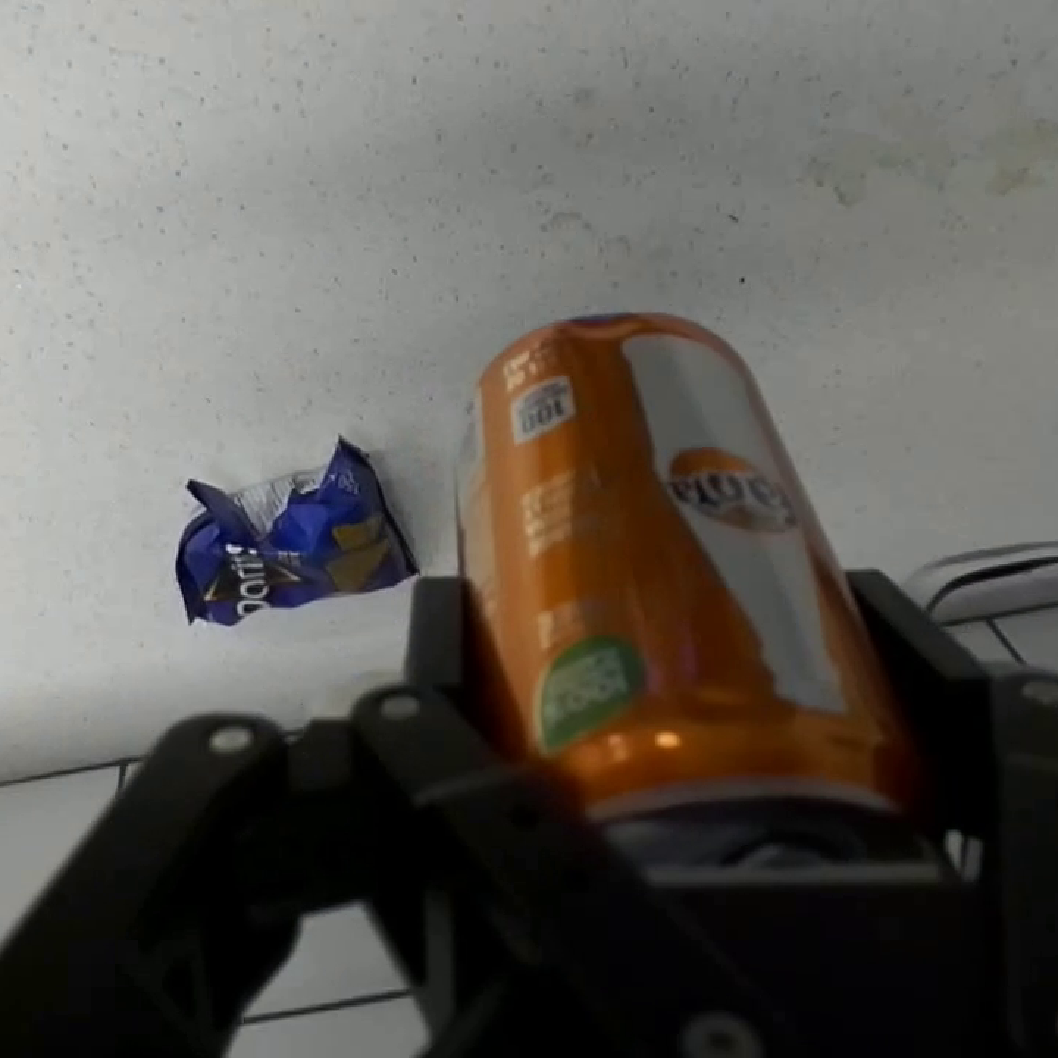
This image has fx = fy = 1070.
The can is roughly 5.0 centimeters across.
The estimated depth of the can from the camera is 14.4 centimeters.
